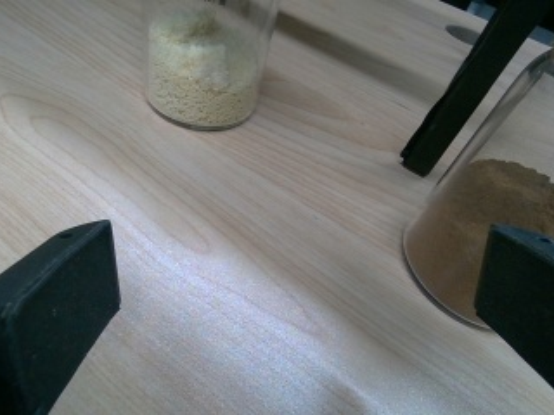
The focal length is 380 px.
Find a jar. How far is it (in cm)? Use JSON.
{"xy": [208, 37], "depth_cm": 15.3}
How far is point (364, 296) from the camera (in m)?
0.14
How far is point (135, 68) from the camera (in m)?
0.21
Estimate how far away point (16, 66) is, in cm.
18.8
